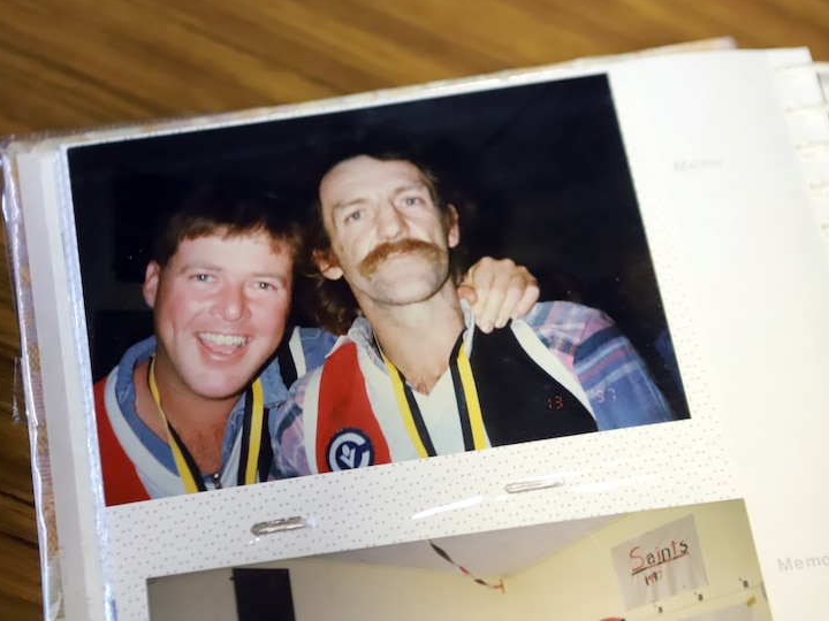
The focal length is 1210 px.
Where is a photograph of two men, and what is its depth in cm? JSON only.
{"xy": [367, 286], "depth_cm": 32.1}
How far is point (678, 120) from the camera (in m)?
0.325
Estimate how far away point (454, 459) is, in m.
0.309
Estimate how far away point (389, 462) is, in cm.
30.9
